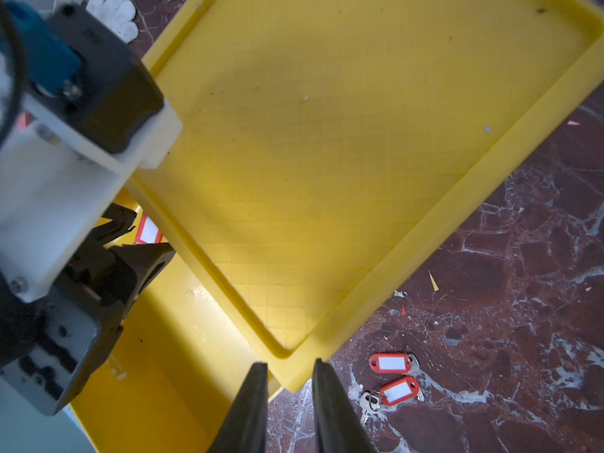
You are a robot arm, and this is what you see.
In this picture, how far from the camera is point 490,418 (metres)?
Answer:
0.305 m
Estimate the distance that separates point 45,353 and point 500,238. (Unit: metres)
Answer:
0.407 m
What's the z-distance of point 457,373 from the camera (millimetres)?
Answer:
313 mm
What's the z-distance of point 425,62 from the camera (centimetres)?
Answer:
12.3 cm
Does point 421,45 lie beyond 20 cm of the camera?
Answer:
no
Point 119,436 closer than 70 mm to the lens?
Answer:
no
